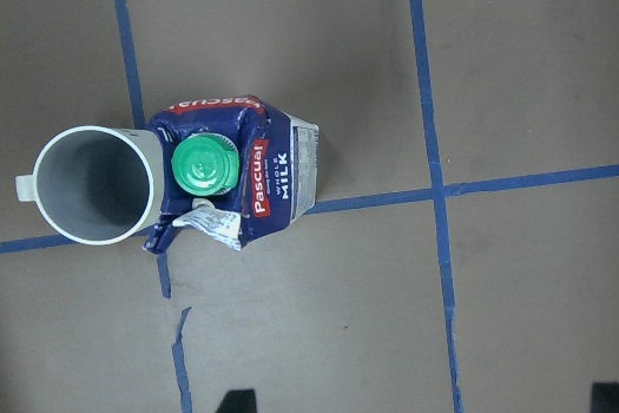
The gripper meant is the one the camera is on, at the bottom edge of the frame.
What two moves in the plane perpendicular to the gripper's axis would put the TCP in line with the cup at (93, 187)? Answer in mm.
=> Move 247 mm left and 36 mm up.
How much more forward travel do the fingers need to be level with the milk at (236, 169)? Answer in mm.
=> I'd say 180 mm.
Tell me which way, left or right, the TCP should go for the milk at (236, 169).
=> Pretty sure it's left.
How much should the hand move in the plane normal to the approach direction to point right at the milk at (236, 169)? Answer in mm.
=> Go 100 mm left and 56 mm up.
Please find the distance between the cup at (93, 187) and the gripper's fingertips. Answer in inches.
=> The cup at (93, 187) is 15.1 in away.
